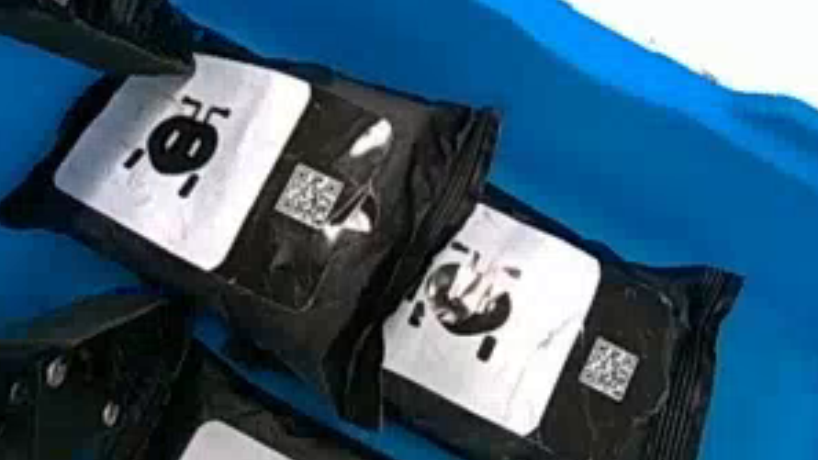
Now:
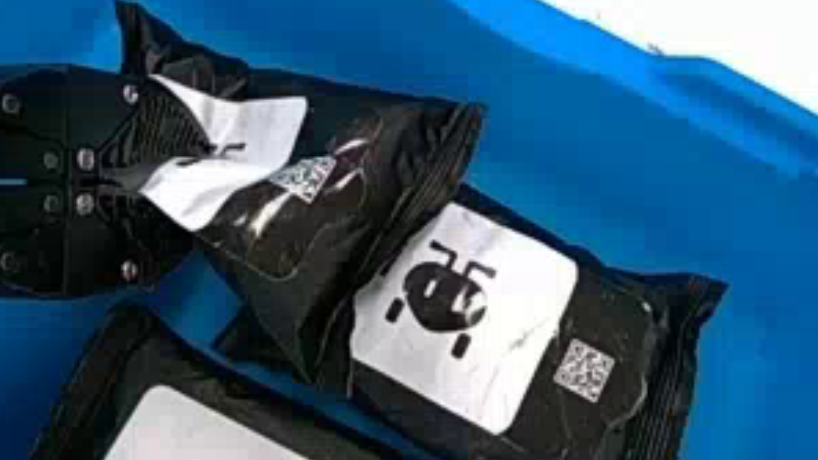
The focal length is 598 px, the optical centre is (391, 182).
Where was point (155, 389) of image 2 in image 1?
[208, 425]
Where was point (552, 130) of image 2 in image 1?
[618, 164]
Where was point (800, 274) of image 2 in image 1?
out of view
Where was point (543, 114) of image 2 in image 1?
[611, 148]
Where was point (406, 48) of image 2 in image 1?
[471, 77]
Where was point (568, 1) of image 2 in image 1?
[622, 28]
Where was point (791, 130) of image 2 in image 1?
out of view
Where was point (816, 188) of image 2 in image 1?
out of view
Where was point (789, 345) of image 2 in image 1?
out of view
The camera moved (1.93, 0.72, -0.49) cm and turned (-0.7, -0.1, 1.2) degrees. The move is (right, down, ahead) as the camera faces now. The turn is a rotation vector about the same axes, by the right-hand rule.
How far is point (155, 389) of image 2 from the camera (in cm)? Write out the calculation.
Match in image 1: (208, 425)
Lens distortion: small
Without the rotation = (208, 425) rotated by (0.7, 0.1, -1.2) degrees = (215, 420)
Shift in x = 215 - 155 = 60 px
Pixels from centre = 215 - 391 = -176 px
Depth = (focal length * move right - pixels from centre * move ahead) / shift = (598 * 1.93 - (-176) * (-0.49)) / 60 = (1154.14 - 86.24) / 60 = 1067.9 / 60 = 17.8 cm
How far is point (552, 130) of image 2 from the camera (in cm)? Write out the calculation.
Match in image 1: (618, 164)
Lens distortion: small
Without the rotation = (618, 164) rotated by (0.7, 0.1, -1.2) degrees = (619, 152)
Shift in x = 619 - 552 = 67 px
Pixels from centre = 619 - 391 = 228 px
Depth = (focal length * move right - pixels from centre * move ahead) / shift = (598 * 1.93 - 228 * (-0.49)) / 67 = (1154.14 - (-111.72)) / 67 = 1265.86 / 67 = 18.9 cm
